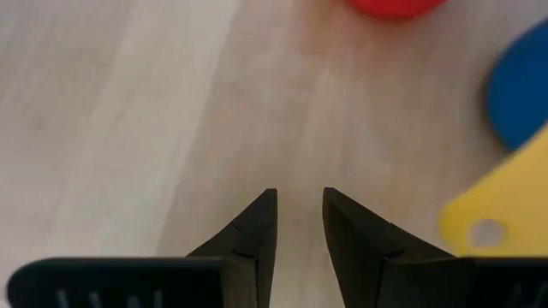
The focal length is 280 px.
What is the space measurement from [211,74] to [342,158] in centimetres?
7.2

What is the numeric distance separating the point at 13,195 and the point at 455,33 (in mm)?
218

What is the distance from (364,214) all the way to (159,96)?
0.10 meters

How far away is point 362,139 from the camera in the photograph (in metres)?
0.13

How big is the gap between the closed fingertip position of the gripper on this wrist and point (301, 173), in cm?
2.0

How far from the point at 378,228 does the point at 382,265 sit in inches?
0.54

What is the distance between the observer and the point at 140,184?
12.0cm

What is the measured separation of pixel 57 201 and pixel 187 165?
2.21 inches

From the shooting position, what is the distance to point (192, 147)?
0.12m

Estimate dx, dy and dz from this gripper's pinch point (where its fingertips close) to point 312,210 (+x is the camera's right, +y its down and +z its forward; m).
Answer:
(0.006, 0.005, 0.014)

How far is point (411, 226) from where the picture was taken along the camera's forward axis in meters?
0.13

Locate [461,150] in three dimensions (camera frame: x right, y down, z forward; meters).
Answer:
(0.089, -0.003, 0.132)

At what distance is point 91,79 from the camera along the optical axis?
12.4 centimetres

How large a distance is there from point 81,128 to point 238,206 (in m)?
0.08

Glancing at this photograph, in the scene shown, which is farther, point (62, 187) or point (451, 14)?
point (451, 14)

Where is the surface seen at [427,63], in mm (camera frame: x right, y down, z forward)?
(75, -46, 137)

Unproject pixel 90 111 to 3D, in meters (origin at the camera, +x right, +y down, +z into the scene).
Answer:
(-0.083, -0.020, 0.122)

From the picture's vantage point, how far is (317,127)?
0.13 meters

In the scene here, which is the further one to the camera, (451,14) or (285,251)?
(451,14)

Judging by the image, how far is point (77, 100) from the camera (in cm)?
12.2

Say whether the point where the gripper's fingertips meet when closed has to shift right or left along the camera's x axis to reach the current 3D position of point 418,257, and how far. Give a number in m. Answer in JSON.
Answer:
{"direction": "right", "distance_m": 0.020}

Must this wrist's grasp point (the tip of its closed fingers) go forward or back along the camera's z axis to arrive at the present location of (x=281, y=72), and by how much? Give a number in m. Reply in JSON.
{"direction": "forward", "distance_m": 0.021}

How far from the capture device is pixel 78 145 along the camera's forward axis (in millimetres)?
120

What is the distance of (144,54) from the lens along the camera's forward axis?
12.7 cm
